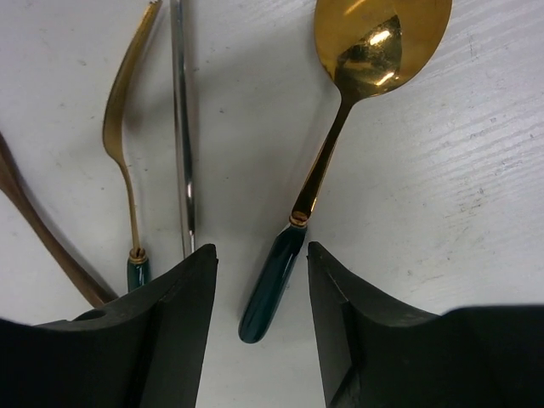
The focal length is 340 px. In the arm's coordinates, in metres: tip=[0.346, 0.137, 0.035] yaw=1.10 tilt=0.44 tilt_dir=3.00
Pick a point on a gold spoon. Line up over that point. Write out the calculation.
Gold spoon: at (375, 44)
Spot straight below the gripper: (265, 238)
Offset right in the image ≈ 0.041 m
Offset up in the image ≈ 0.081 m
Image right, in the arm's axes = (cos(yaw), sin(yaw)) = (cos(1.10), sin(1.10)) = (0.454, 0.891)
Image up, in the arm's axes = (-sin(yaw), cos(yaw)) = (-0.891, 0.454)
Move = offset right × image right + offset up × image up = 0.041 × (0.454, 0.891) + 0.081 × (-0.891, 0.454) = (-0.054, 0.073) m
Target = tip + move = (0.346, 0.137) + (-0.054, 0.073) = (0.292, 0.210) m
Length of the move = √((-0.054)² + 0.073²) = 0.091 m
Lined up already (within 0.02 m)? 0.091 ≥ 0.02, so no
